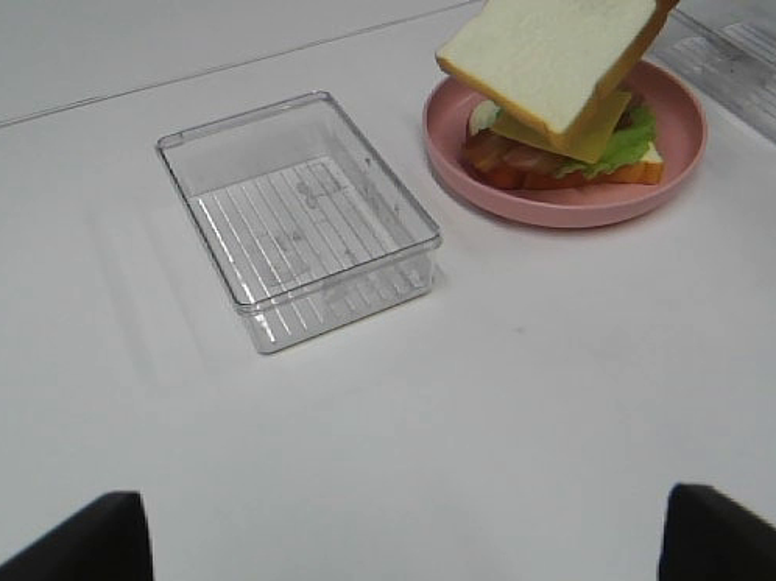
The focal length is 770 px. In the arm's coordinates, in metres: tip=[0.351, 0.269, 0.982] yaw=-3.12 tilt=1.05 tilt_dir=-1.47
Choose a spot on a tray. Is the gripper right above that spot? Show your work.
Tray: at (318, 240)
Going straight down, the gripper lands: below the image
Offset right in the image ≈ -0.085 m
Offset up in the image ≈ 0.344 m
Image right, in the arm's axes = (cos(yaw), sin(yaw)) = (cos(-3.12), sin(-3.12)) = (-1.000, -0.022)
Image up, in the arm's axes = (-sin(yaw), cos(yaw)) = (0.022, -1.000)
Move = offset right · image right + offset up · image up = -0.085 · (-1.000, -0.022) + 0.344 · (0.022, -1.000) = (0.093, -0.342) m
Target = tip + move = (0.351, 0.269) + (0.093, -0.342) = (0.444, -0.073) m
Distance to move = √(0.093² + (-0.342)²) = 0.354 m
Lined up (within 0.02 m)? 0.354 ≥ 0.02, so no
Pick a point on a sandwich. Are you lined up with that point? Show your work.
Sandwich: at (557, 123)
Going straight down, the gripper lands: below the image
Offset right in the image ≈ 0.077 m
Offset up in the image ≈ 0.347 m
Image right, in the arm's axes = (cos(yaw), sin(yaw)) = (cos(-3.12), sin(-3.12)) = (-1.000, -0.022)
Image up, in the arm's axes = (-sin(yaw), cos(yaw)) = (0.022, -1.000)
Move = offset right · image right + offset up · image up = 0.077 · (-1.000, -0.022) + 0.347 · (0.022, -1.000) = (-0.069, -0.349) m
Target = tip + move = (0.351, 0.269) + (-0.069, -0.349) = (0.282, -0.080) m
Distance to move = √((-0.069)² + (-0.349)²) = 0.356 m
Lined up (within 0.02 m)? 0.356 ≥ 0.02, so no
